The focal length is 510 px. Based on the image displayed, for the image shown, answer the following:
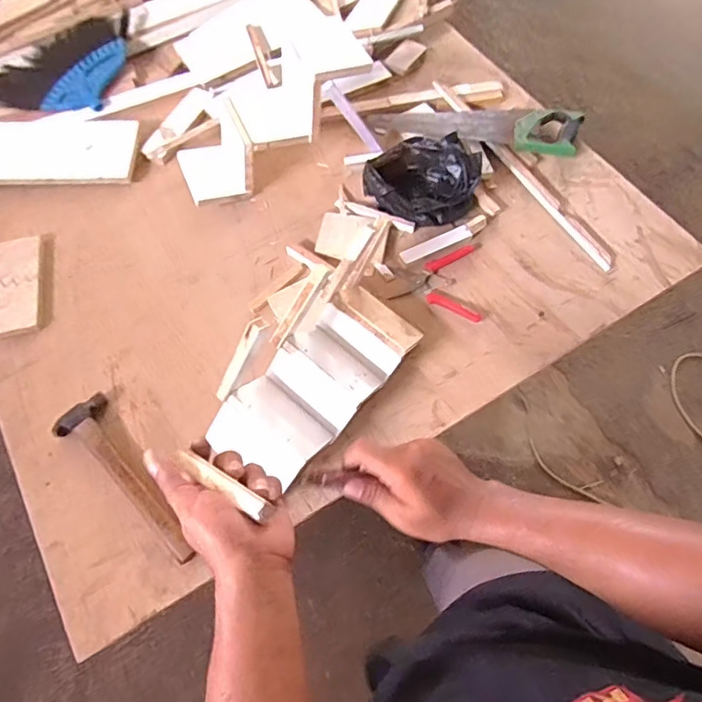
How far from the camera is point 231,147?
1.004 meters

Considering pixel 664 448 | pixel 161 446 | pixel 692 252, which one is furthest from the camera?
pixel 664 448

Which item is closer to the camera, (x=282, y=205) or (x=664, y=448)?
(x=282, y=205)

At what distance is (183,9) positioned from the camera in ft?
3.794

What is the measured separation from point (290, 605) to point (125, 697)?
116.4 cm

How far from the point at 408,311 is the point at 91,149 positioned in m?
0.717

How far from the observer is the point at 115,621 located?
694 millimetres

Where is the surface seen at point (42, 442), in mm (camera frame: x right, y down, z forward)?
(-481, 142, 798)

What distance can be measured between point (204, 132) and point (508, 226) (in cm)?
61.8

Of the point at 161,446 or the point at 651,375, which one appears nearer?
the point at 161,446

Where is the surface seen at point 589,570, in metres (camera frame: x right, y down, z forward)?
(0.192, 0.177, 0.412)

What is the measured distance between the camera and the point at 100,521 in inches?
29.37

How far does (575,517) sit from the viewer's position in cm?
43.0

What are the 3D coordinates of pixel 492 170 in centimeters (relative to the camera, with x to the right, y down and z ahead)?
(27.2, -34.6, 98.2)

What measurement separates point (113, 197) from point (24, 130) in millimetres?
261

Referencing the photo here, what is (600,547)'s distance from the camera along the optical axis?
16.03 inches

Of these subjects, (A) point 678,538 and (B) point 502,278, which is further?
(B) point 502,278

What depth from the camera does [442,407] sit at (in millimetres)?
808

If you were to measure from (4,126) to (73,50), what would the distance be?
0.231 meters

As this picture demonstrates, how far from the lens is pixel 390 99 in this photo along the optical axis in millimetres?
1071

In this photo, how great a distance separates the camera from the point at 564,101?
2.021 meters

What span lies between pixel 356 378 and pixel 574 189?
577mm

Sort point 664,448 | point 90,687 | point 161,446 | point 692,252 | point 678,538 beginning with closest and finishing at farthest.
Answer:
1. point 678,538
2. point 161,446
3. point 692,252
4. point 90,687
5. point 664,448
